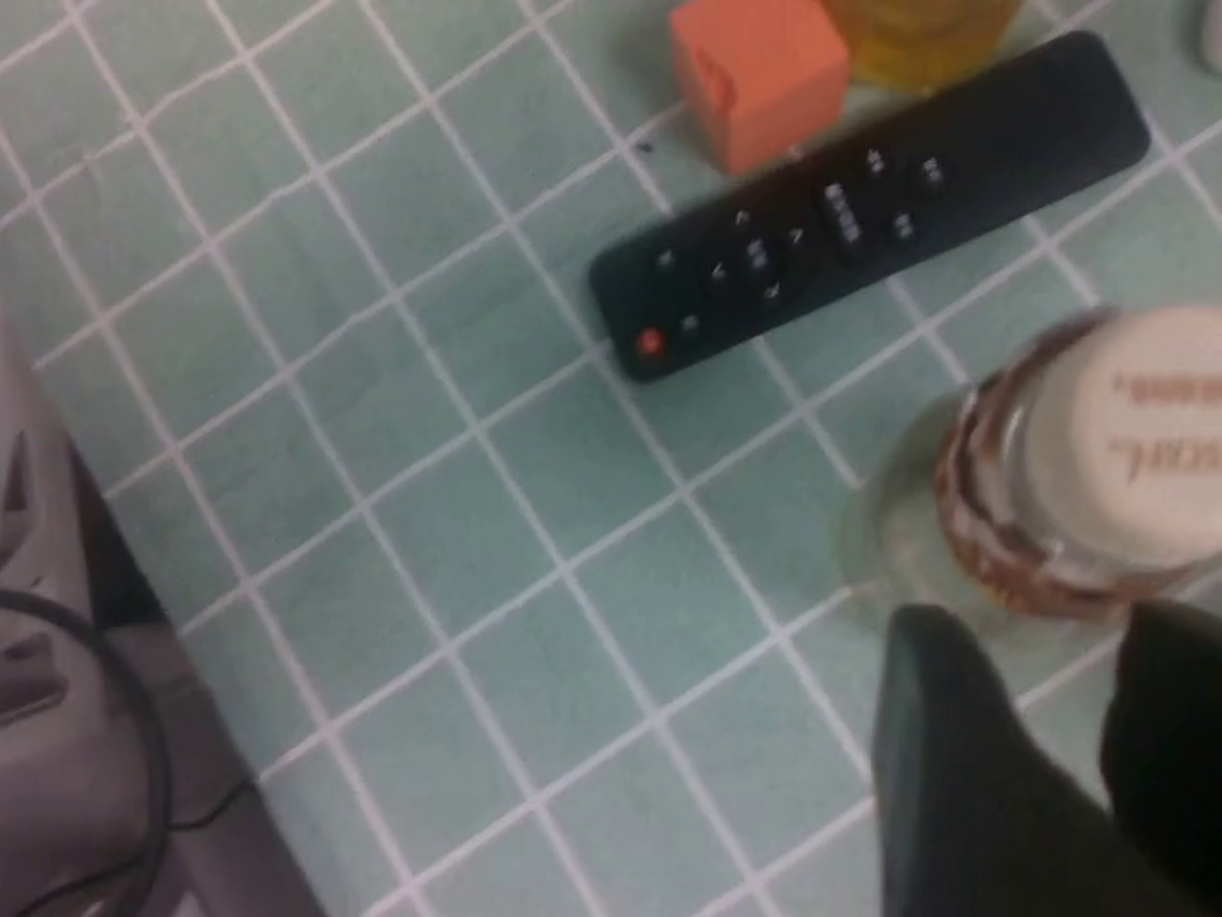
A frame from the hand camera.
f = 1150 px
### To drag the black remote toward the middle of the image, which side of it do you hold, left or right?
left

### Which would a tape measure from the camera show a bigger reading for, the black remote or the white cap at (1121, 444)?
the black remote

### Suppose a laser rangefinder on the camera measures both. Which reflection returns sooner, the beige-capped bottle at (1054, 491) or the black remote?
the beige-capped bottle

